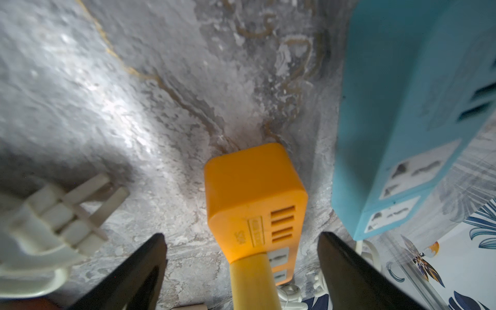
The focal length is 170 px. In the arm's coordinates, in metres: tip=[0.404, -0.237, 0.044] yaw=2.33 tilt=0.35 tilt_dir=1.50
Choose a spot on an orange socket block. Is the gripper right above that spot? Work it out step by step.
Orange socket block: pixel (257, 197)
Where the gripper would land: (244, 245)
Offset right in the picture: about 0.006 m
Offset up in the picture: about 0.036 m
Picture right, in the arm's axes = (cos(yaw), sin(yaw)) = (cos(2.33), sin(2.33)) = (-0.688, 0.725)
Picture up, in the arm's axes = (-sin(yaw), cos(yaw)) = (-0.725, -0.688)
Move = offset right * picture right + offset up * picture up = 0.006 * (-0.688, 0.725) + 0.036 * (-0.725, -0.688) = (-0.030, -0.020) m
Goal = tip + move = (0.404, -0.237) + (-0.030, -0.020) = (0.374, -0.257) m
Distance to move = sqrt((-0.030)^2 + (-0.020)^2) = 0.036 m
Lined up (within 0.02 m)? 0.036 >= 0.02, so no
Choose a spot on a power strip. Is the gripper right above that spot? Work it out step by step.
Power strip: pixel (419, 75)
Where the gripper would land: (244, 245)
Offset right in the picture: about 0.057 m
Offset up in the picture: about 0.081 m
Picture right, in the arm's axes = (cos(yaw), sin(yaw)) = (cos(2.33), sin(2.33)) = (-0.688, 0.725)
Picture up, in the arm's axes = (-sin(yaw), cos(yaw)) = (-0.725, -0.688)
Move = offset right * picture right + offset up * picture up = 0.057 * (-0.688, 0.725) + 0.081 * (-0.725, -0.688) = (-0.098, -0.014) m
Goal = tip + move = (0.404, -0.237) + (-0.098, -0.014) = (0.306, -0.251) m
Distance to move = sqrt((-0.098)^2 + (-0.014)^2) = 0.099 m
Lined up (within 0.02 m)? 0.099 >= 0.02, so no
